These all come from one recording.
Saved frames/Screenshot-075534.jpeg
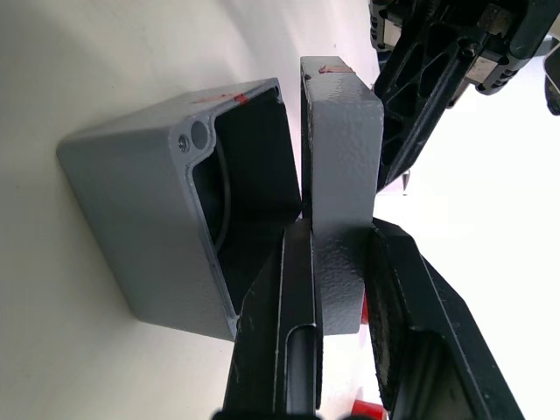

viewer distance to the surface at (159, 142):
83 mm.
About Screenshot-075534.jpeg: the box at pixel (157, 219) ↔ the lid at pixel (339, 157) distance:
51 mm.
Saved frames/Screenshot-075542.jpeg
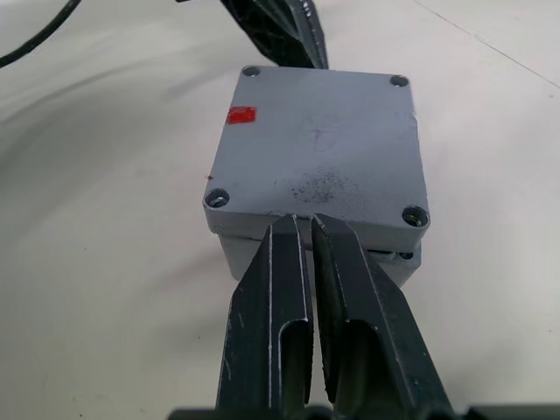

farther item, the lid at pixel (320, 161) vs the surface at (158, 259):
The surface at (158, 259).
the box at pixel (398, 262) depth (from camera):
109 mm.
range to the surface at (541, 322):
137 mm.
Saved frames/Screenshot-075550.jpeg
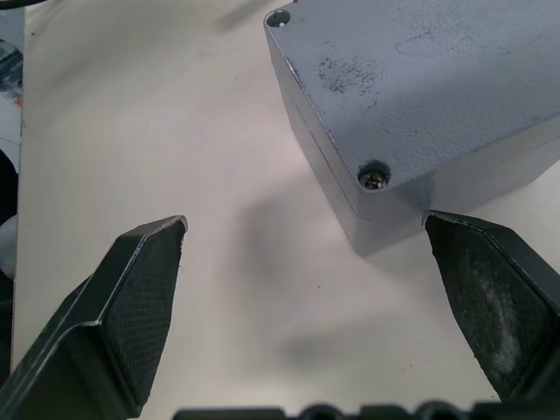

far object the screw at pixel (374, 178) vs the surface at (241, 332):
The surface at (241, 332).
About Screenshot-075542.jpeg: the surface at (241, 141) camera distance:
120 mm.
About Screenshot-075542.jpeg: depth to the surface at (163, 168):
190 mm.
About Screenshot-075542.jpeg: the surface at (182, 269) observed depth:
153 mm.
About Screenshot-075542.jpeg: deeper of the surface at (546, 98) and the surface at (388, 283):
The surface at (546, 98).
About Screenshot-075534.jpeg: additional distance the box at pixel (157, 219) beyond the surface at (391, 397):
27 mm.
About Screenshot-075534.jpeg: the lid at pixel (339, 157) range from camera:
79 mm.
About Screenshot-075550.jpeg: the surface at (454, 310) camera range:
86 mm.
